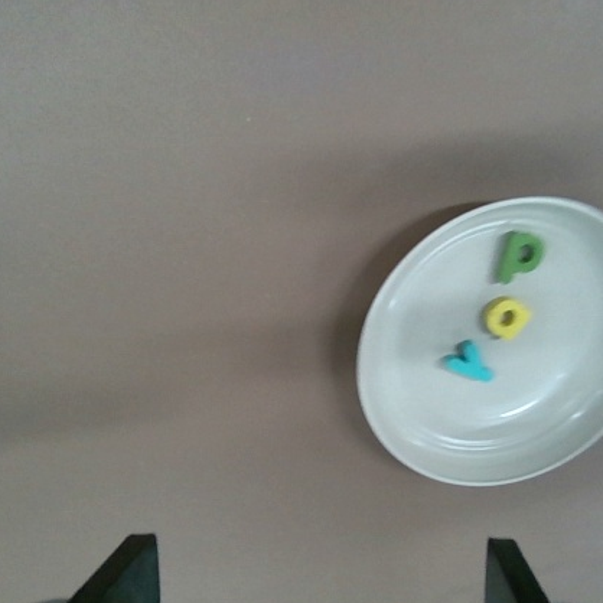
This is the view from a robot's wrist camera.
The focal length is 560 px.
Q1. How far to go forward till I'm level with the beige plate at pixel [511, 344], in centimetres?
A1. 21.4 cm

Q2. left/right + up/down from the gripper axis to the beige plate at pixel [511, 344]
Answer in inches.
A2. 4.4 in right and 1.5 in up

